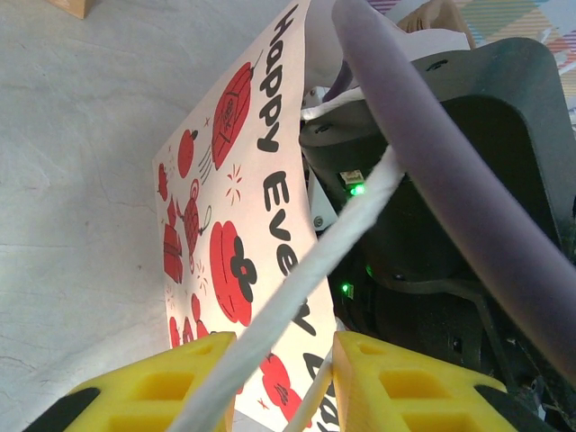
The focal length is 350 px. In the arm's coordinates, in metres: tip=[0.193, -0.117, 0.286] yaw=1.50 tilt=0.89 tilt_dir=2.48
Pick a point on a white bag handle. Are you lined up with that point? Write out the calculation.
White bag handle: pixel (296, 298)
Spot straight below the gripper: (110, 320)
Error right in the image ≈ -0.017 m (measured in the arm's xy plane; from this camera angle, the point appears right of the landing spot)
Error up in the image ≈ 0.013 m
Image right, in the arm's axes = (cos(yaw), sin(yaw)) = (cos(1.50), sin(1.50)) = (0.071, 0.997)
Image up, in the arm's axes = (-sin(yaw), cos(yaw)) = (-0.997, 0.071)
Move = error right × image right + error up × image up = -0.017 × (0.071, 0.997) + 0.013 × (-0.997, 0.071) = (-0.014, -0.016) m
Goal = tip + move = (0.193, -0.117) + (-0.014, -0.016) = (0.179, -0.133) m
Length of the move = √((-0.014)² + (-0.016)²) = 0.021 m
Lined up (within 0.02 m)? 0.021 ≥ 0.02, so no
